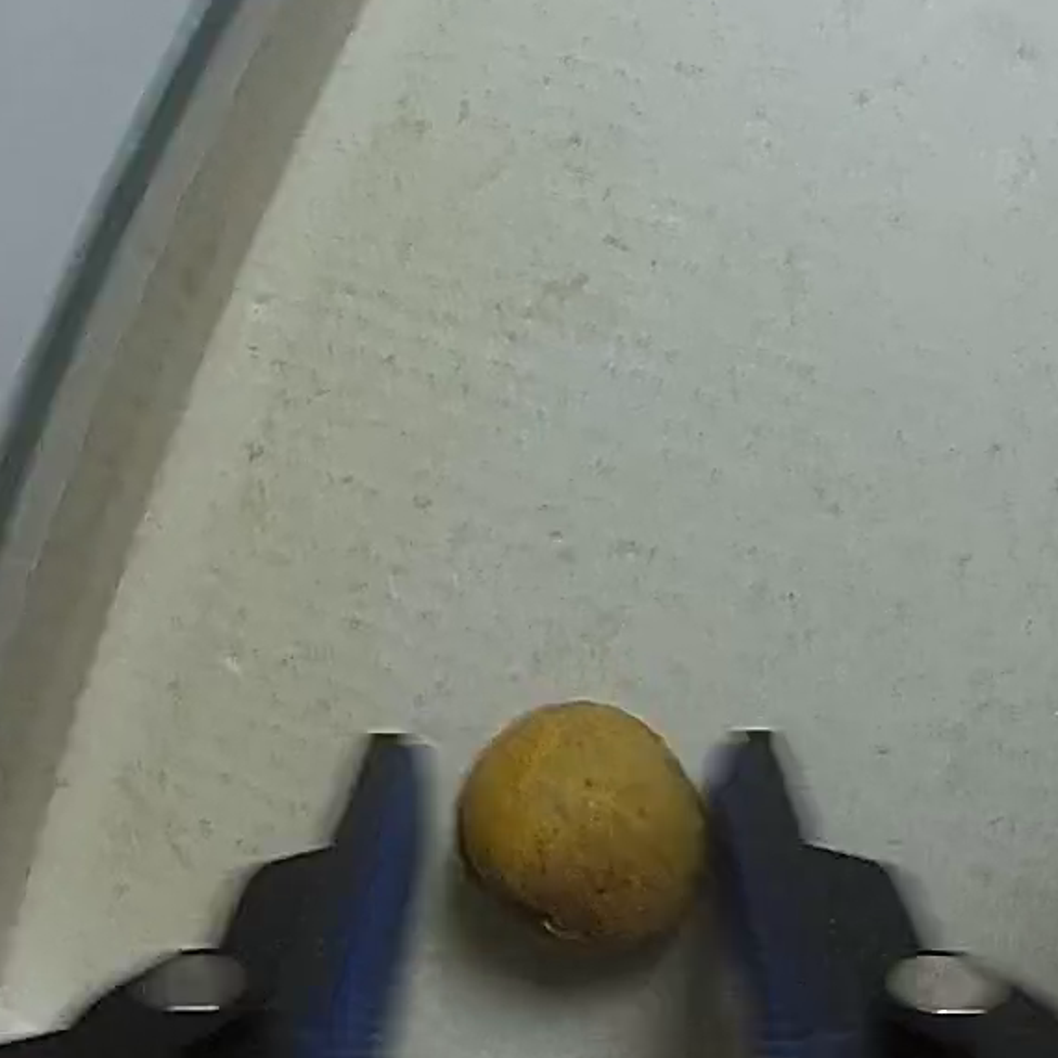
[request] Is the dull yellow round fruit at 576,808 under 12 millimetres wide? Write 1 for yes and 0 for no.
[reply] 0
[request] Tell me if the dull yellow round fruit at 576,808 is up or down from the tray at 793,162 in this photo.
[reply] Down.
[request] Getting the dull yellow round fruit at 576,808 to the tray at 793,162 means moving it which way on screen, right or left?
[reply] Right.
